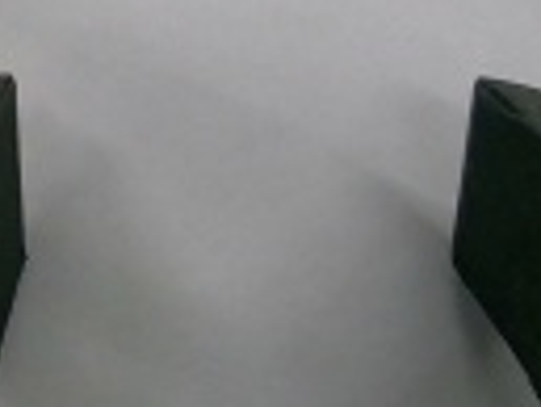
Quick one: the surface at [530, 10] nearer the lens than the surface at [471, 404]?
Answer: No.
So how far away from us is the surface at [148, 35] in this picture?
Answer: Roughly 4.7 in.
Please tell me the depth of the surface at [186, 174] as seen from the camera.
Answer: Roughly 4.4 in.
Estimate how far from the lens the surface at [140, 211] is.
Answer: Roughly 4.3 in.
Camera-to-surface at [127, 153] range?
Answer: Roughly 4.4 in.
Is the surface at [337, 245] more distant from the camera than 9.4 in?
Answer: No.
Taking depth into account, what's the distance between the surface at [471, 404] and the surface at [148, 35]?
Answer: Roughly 2.4 in.
